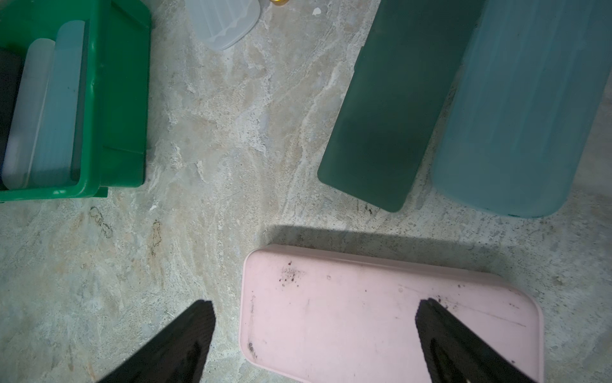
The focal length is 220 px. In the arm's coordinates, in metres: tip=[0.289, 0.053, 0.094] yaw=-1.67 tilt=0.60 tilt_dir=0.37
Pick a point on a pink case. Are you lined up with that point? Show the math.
Pink case: at (328, 307)
Where the gripper would land, going straight down: (334, 270)
Error right in the picture ≈ -0.004 m
Error up in the picture ≈ -0.026 m
Picture right, in the arm's axes = (cos(yaw), sin(yaw)) = (cos(-1.67), sin(-1.67)) = (-0.099, -0.995)
Picture up, in the arm's axes = (-sin(yaw), cos(yaw)) = (0.995, -0.099)
Move = error right * picture right + error up * picture up = -0.004 * (-0.099, -0.995) + (-0.026) * (0.995, -0.099) = (-0.025, 0.007) m
Goal = tip + move = (0.289, 0.053) + (-0.025, 0.007) = (0.264, 0.060) m
Distance to move = sqrt((-0.025)^2 + 0.007^2) = 0.026 m
Lined up (within 0.02 m)? 0.026 >= 0.02, so no
